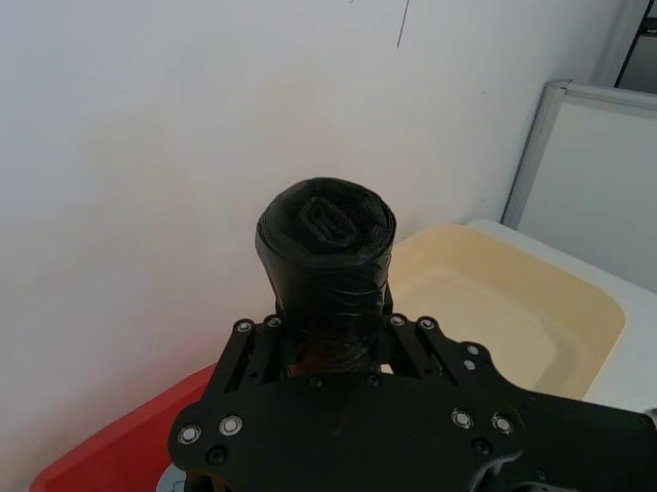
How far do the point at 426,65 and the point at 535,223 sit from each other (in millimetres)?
500

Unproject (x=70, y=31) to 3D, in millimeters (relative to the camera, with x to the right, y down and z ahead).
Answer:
(-144, -121, 224)

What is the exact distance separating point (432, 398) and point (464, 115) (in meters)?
0.519

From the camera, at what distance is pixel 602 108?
0.668 meters

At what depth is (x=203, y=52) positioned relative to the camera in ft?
0.920

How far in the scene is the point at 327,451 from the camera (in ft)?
0.329

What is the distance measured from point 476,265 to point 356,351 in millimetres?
466

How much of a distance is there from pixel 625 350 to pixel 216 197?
0.520 metres

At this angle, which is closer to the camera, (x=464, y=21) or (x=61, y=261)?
(x=61, y=261)

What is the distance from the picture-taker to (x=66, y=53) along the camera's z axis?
0.228m

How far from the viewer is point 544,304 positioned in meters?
0.516

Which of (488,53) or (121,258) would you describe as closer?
(121,258)

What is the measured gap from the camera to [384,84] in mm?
420

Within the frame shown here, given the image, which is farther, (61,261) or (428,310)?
(428,310)

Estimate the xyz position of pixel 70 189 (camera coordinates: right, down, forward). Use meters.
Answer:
(-0.168, -0.038, 0.262)

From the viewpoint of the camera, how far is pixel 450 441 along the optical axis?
0.335 ft

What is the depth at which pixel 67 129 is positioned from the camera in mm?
246

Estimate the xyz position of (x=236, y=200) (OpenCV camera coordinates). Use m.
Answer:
(-0.081, -0.042, 0.359)

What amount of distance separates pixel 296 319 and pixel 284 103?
253 mm

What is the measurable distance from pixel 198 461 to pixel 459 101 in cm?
53.8

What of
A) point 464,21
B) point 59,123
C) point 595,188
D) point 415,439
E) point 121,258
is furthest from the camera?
point 595,188

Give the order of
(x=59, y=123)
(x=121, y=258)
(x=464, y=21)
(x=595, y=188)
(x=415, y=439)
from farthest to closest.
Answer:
1. (x=595, y=188)
2. (x=464, y=21)
3. (x=121, y=258)
4. (x=59, y=123)
5. (x=415, y=439)

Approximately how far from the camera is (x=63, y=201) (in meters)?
0.262
